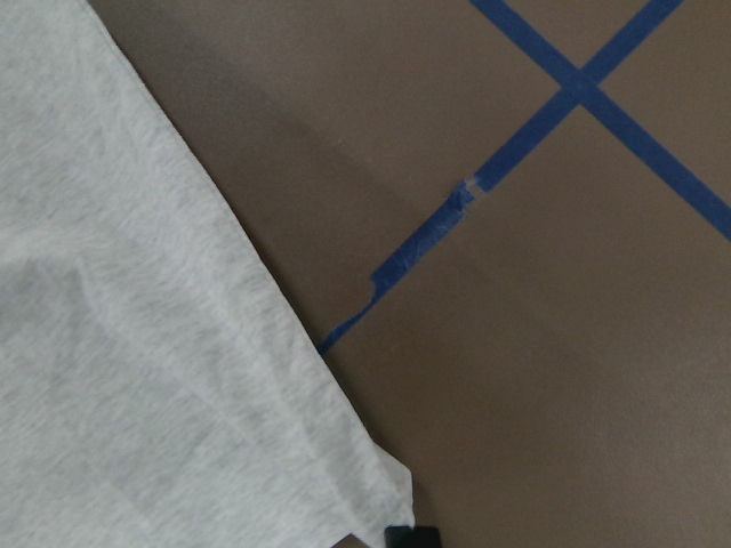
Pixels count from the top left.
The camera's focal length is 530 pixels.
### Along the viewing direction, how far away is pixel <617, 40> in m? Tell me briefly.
It's about 0.222 m away.

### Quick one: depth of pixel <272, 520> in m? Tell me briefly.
0.202 m or so.

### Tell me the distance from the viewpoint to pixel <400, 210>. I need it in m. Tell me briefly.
It's about 0.226 m away.

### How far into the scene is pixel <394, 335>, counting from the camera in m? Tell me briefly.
0.222 m from the camera.

